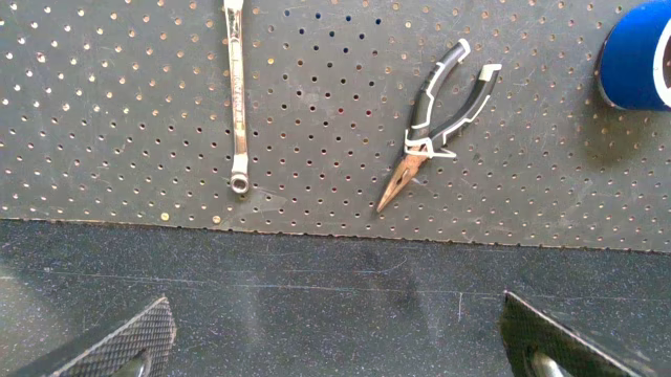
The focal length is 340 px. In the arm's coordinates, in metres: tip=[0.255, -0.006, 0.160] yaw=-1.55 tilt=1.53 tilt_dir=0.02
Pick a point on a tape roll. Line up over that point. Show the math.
Tape roll: at (634, 64)
Going straight down, the gripper lands: below the picture
Error right in the picture ≈ 0.236 m
Error up in the picture ≈ 0.248 m
Picture right, in the arm's axes = (cos(yaw), sin(yaw)) = (cos(-1.55), sin(-1.55)) = (0.021, -1.000)
Picture up, in the arm's axes = (-sin(yaw), cos(yaw)) = (1.000, 0.021)
Move = error right * picture right + error up * picture up = 0.236 * (0.021, -1.000) + 0.248 * (1.000, 0.021) = (0.253, -0.231) m
New position = tip + move = (0.255, -0.006) + (0.253, -0.231) = (0.508, -0.237) m
Distance to move = sqrt(0.253^2 + (-0.231)^2) = 0.343 m
Already lined up (within 0.02 m)? 0.343 >= 0.02, so no
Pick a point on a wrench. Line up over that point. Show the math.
Wrench: at (234, 45)
Going straight down, the gripper lands: below the picture
Error right in the picture ≈ -0.098 m
Error up in the picture ≈ 0.233 m
Picture right, in the arm's axes = (cos(yaw), sin(yaw)) = (cos(-1.55), sin(-1.55)) = (0.021, -1.000)
Picture up, in the arm's axes = (-sin(yaw), cos(yaw)) = (1.000, 0.021)
Move = error right * picture right + error up * picture up = -0.098 * (0.021, -1.000) + 0.233 * (1.000, 0.021) = (0.231, 0.103) m
New position = tip + move = (0.255, -0.006) + (0.231, 0.103) = (0.486, 0.097) m
Distance to move = sqrt(0.231^2 + 0.103^2) = 0.253 m
Already lined up (within 0.02 m)? 0.253 >= 0.02, so no
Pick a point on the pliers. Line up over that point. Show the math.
Pliers: at (425, 142)
Going straight down, the gripper lands: below the picture
Error right in the picture ≈ 0.077 m
Error up in the picture ≈ 0.231 m
Picture right, in the arm's axes = (cos(yaw), sin(yaw)) = (cos(-1.55), sin(-1.55)) = (0.021, -1.000)
Picture up, in the arm's axes = (-sin(yaw), cos(yaw)) = (1.000, 0.021)
Move = error right * picture right + error up * picture up = 0.077 * (0.021, -1.000) + 0.231 * (1.000, 0.021) = (0.233, -0.072) m
New position = tip + move = (0.255, -0.006) + (0.233, -0.072) = (0.488, -0.078) m
Distance to move = sqrt(0.233^2 + (-0.072)^2) = 0.244 m
Already lined up (within 0.02 m)? 0.244 >= 0.02, so no
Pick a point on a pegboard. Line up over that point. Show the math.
Pegboard: at (117, 137)
Going straight down, the gripper lands: below the picture
Error right in the picture ≈ -0.207 m
Error up in the picture ≈ 0.219 m
Picture right, in the arm's axes = (cos(yaw), sin(yaw)) = (cos(-1.55), sin(-1.55)) = (0.021, -1.000)
Picture up, in the arm's axes = (-sin(yaw), cos(yaw)) = (1.000, 0.021)
Move = error right * picture right + error up * picture up = -0.207 * (0.021, -1.000) + 0.219 * (1.000, 0.021) = (0.215, 0.212) m
New position = tip + move = (0.255, -0.006) + (0.215, 0.212) = (0.470, 0.206) m
Distance to move = sqrt(0.215^2 + 0.212^2) = 0.302 m
Already lined up (within 0.02 m)? 0.302 >= 0.02, so no
